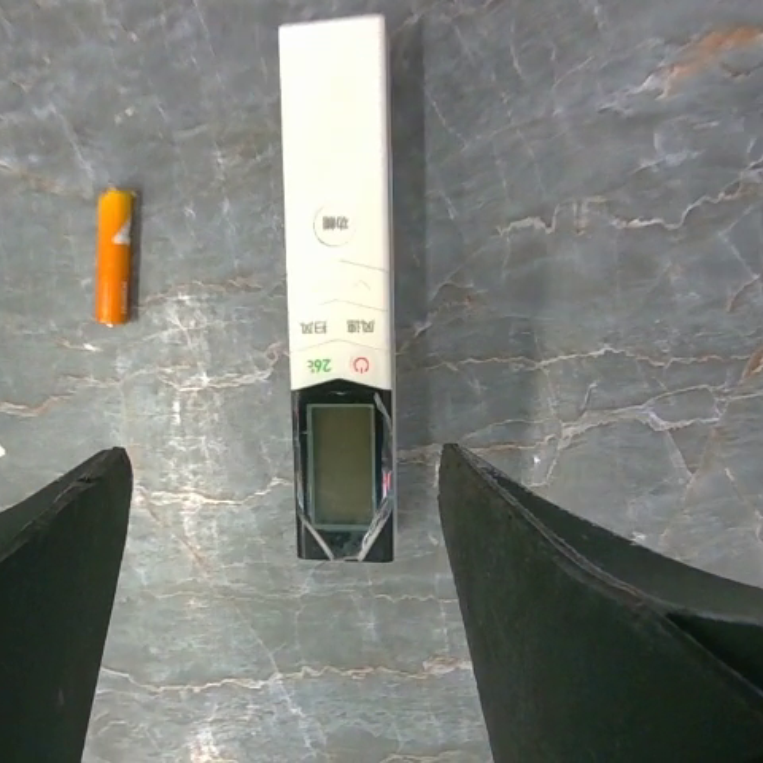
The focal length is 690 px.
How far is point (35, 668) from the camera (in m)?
0.094
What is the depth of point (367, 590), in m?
0.228
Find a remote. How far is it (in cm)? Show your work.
Pixel: (333, 51)
Edge pixels: (288, 290), (391, 287)
Span in pixels = √((391 − 288)² + (290 − 287)²) = 103 px
Actual span ≈ 2.9 cm
Distance from the camera = focal length × actual span ÷ span in pixels = 690 × 2.9 ÷ 103 = 19.4 cm
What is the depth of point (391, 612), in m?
0.227
